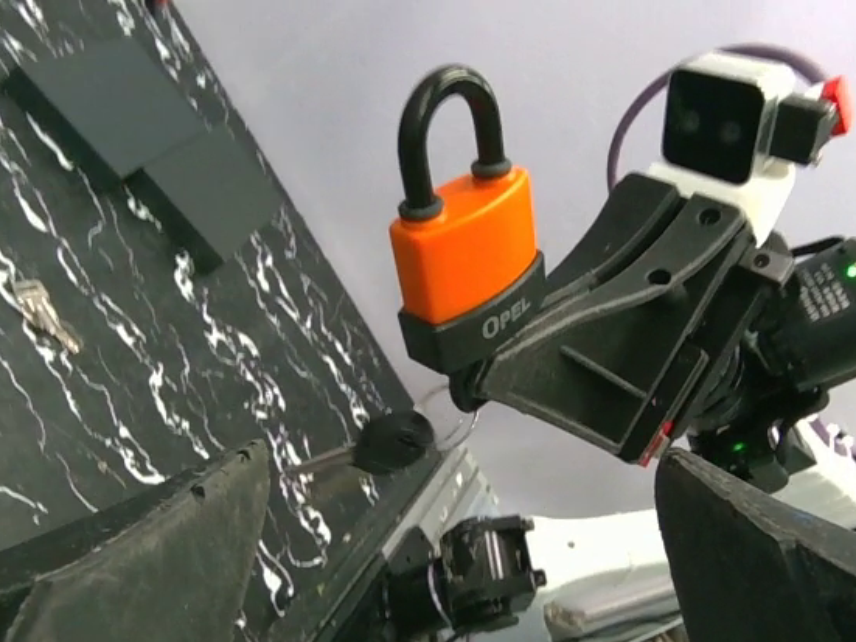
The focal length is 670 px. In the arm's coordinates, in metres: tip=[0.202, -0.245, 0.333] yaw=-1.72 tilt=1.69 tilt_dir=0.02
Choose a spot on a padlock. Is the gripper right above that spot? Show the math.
Padlock: pixel (469, 263)
Going straight down, the gripper lands: left of the picture
Offset right in the picture ≈ -0.019 m (measured parallel to the ground, though from here the point appears right of the landing spot)
Offset up in the picture ≈ 0.045 m
Picture right, in the arm's axes = (cos(yaw), sin(yaw)) = (cos(-1.72), sin(-1.72)) = (-0.149, -0.989)
Picture up, in the arm's axes = (-sin(yaw), cos(yaw)) = (0.989, -0.149)
Move = offset right × picture right + offset up × picture up = -0.019 × (-0.149, -0.989) + 0.045 × (0.989, -0.149) = (0.047, 0.012) m
New position = tip + move = (0.202, -0.245) + (0.047, 0.012) = (0.249, -0.233) m
Distance to move = √(0.047² + 0.012²) = 0.049 m
Lined up (within 0.02 m)? 0.049 ≥ 0.02, so no
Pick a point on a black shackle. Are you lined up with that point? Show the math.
Black shackle: pixel (451, 81)
Going straight down, the gripper lands: left of the picture
Offset right in the picture ≈ -0.055 m (measured parallel to the ground, though from here the point appears right of the landing spot)
Offset up in the picture ≈ 0.052 m
Picture right, in the arm's axes = (cos(yaw), sin(yaw)) = (cos(-1.72), sin(-1.72)) = (-0.149, -0.989)
Picture up, in the arm's axes = (-sin(yaw), cos(yaw)) = (0.989, -0.149)
Move = offset right × picture right + offset up × picture up = -0.055 × (-0.149, -0.989) + 0.052 × (0.989, -0.149) = (0.060, 0.047) m
New position = tip + move = (0.202, -0.245) + (0.060, 0.047) = (0.262, -0.198) m
Distance to move = √(0.060² + 0.047²) = 0.076 m
Lined up (within 0.02 m)? 0.076 ≥ 0.02, so no
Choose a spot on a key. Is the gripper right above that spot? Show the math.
Key: pixel (396, 436)
Going straight down, the gripper lands: left of the picture
Offset right in the picture ≈ 0.024 m
Offset up in the picture ≈ 0.053 m
Picture right, in the arm's axes = (cos(yaw), sin(yaw)) = (cos(-1.72), sin(-1.72)) = (-0.149, -0.989)
Picture up, in the arm's axes = (-sin(yaw), cos(yaw)) = (0.989, -0.149)
Move = offset right × picture right + offset up × picture up = 0.024 × (-0.149, -0.989) + 0.053 × (0.989, -0.149) = (0.049, -0.032) m
New position = tip + move = (0.202, -0.245) + (0.049, -0.032) = (0.251, -0.277) m
Distance to move = √(0.049² + (-0.032)²) = 0.059 m
Lined up (within 0.02 m)? 0.059 ≥ 0.02, so no
